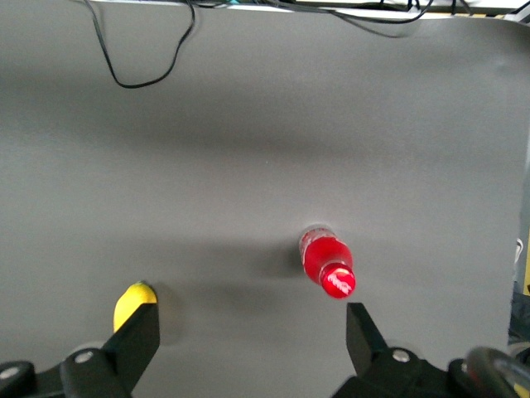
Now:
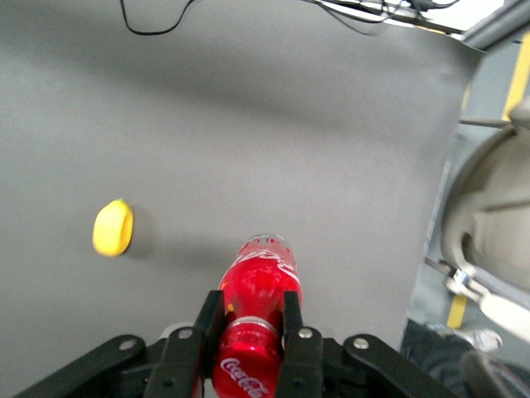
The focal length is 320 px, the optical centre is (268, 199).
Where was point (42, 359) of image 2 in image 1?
out of view
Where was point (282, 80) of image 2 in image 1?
[304, 110]
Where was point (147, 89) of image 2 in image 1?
[150, 148]
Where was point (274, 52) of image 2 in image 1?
[288, 79]
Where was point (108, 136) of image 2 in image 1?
[114, 209]
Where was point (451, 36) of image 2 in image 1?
[504, 18]
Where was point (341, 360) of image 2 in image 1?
on the gripper
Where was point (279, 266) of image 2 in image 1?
moved
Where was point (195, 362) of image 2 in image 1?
on the gripper
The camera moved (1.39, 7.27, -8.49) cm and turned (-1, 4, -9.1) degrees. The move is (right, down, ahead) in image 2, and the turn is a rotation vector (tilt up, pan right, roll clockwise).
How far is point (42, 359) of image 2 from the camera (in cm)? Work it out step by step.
In image 1: out of view, so can't triangulate
Estimated depth ~ 52.9 cm
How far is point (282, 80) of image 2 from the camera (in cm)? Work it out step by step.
In image 1: (304, 110)
Lens distortion: small
Without the rotation = (304, 110) rotated by (1, -4, 9.1) degrees = (296, 110)
Shift in y = 110 - 80 = 30 px
Pixels from centre = 110 - 199 = -89 px
Depth = (focal length * move down - pixels from centre * move ahead) / shift = (320 * 7.27 - (-89) * (-8.49)) / 30 = (2326.4 - 755.61) / 30 = 1570.79 / 30 = 52.4 cm
